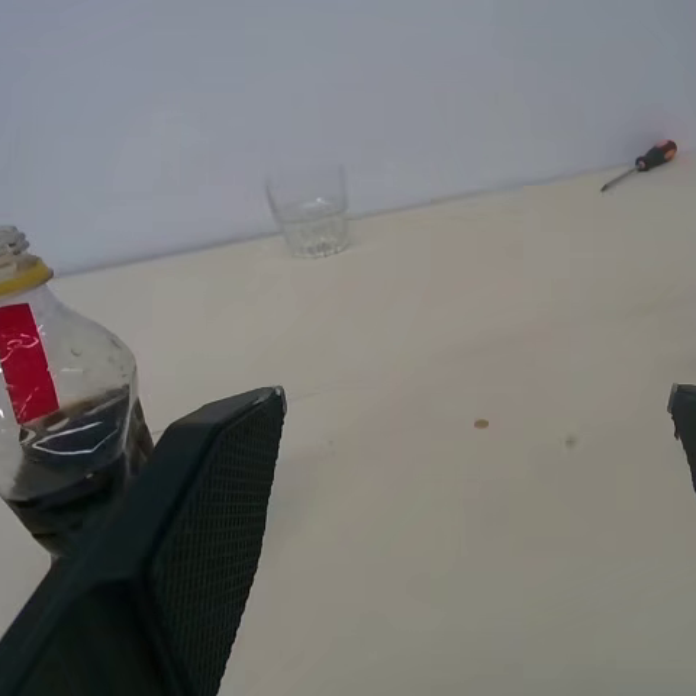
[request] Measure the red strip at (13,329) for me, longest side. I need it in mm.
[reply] Around 35 mm, longest side.
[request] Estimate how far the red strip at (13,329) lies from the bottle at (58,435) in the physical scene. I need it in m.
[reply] They're about 0.036 m apart.
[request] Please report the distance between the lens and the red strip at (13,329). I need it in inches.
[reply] Approximately 6.9 in.
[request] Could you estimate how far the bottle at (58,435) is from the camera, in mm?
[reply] 180 mm, roughly.
